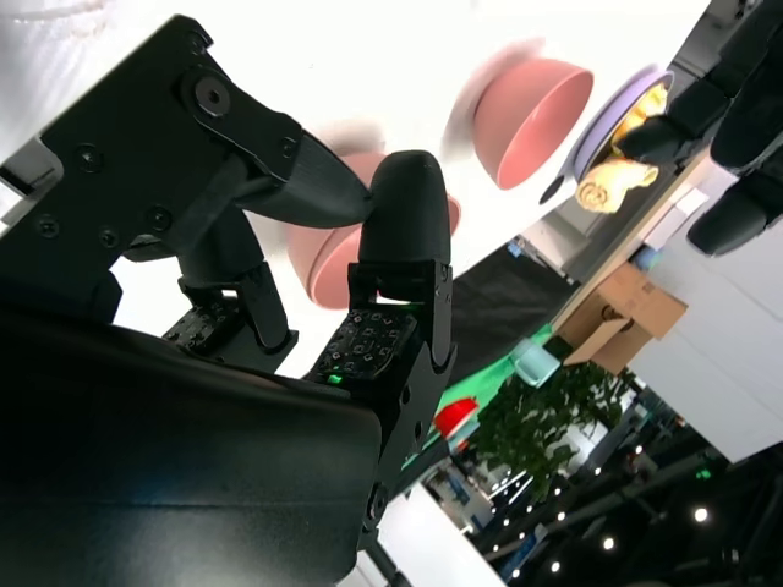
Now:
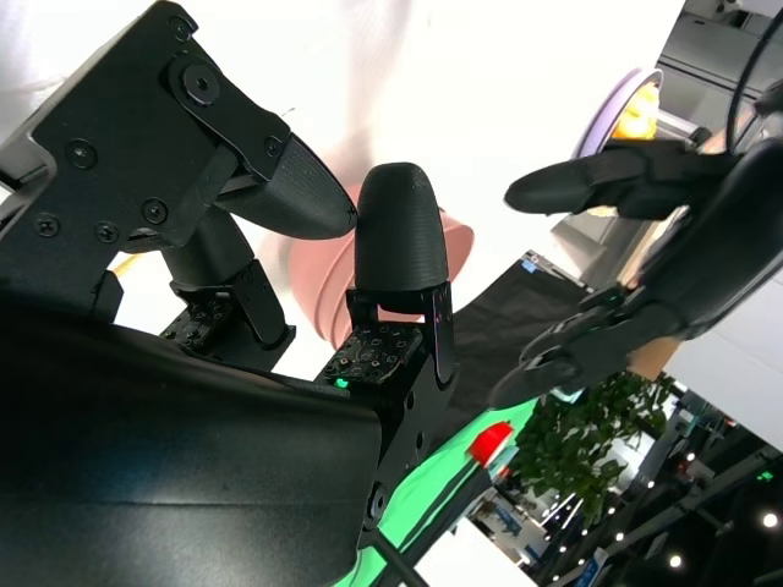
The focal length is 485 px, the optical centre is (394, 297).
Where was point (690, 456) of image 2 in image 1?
[638, 449]
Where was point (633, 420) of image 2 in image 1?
[590, 409]
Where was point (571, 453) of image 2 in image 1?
[528, 433]
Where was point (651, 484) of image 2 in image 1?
[598, 471]
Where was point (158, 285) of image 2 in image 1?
hidden
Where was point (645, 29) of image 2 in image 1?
[665, 29]
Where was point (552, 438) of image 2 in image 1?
[512, 417]
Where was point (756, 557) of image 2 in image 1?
[682, 545]
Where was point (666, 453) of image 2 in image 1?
[616, 444]
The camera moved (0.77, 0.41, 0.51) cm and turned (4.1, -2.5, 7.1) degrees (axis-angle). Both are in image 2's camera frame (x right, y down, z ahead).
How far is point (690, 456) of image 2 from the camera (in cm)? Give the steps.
In image 1: (638, 449)
Lens distortion: small
Corrected for the turn = (638, 449) rotated by (-4.1, 2.5, -7.1) degrees = (691, 458)
Disparity in y = 458 − 456 = 2 px, too small to triangulate
Estimated depth ≈ 462.5 cm
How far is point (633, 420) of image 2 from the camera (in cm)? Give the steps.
In image 1: (590, 409)
Lens distortion: small
Corrected for the turn = (590, 409) rotated by (-4.1, 2.5, -7.1) degrees = (634, 421)
Disparity in x = 634 − 633 = 1 px, too small to triangulate
Estimated depth ≈ 325.2 cm
